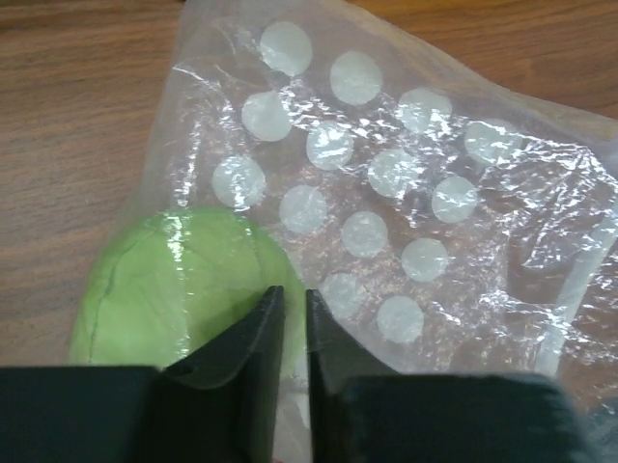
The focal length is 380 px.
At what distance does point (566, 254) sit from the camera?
0.934ft

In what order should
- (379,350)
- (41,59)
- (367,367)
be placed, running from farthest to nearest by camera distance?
(379,350), (41,59), (367,367)

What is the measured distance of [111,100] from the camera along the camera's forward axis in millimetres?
196

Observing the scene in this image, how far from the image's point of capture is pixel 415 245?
9.67 inches

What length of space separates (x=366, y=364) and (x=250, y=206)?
0.154 metres

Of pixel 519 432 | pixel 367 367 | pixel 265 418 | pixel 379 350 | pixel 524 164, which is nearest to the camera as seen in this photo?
pixel 519 432

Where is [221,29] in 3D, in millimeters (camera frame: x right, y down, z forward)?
(-53, -116, 211)

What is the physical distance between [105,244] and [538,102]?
30.8 centimetres

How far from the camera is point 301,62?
0.221m

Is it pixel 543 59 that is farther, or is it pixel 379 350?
pixel 543 59

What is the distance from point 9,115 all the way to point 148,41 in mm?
78

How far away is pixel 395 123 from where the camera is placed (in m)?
0.238

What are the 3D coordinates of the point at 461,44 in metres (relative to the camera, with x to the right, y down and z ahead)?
(0.101, -0.131, 0.258)

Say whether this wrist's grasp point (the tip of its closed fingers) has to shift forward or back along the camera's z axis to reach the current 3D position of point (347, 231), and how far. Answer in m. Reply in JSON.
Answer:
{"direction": "forward", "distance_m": 0.083}

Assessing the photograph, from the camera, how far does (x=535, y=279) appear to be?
0.277m

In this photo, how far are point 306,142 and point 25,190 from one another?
0.149 m

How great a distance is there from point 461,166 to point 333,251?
0.106 meters

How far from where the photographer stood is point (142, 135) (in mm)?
201

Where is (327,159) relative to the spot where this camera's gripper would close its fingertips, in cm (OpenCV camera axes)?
(1.6, -7.0, 8.0)

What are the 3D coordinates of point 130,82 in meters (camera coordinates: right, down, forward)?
(-0.098, -0.081, 0.199)

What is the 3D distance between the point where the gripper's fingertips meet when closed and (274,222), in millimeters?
80

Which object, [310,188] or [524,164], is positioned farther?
[524,164]

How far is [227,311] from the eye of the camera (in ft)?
0.421

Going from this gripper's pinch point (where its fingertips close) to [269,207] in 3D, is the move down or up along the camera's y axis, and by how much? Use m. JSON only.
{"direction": "up", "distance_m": 0.040}

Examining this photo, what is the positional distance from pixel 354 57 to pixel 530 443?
0.774ft

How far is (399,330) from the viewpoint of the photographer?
0.800 feet

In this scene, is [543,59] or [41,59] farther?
[543,59]
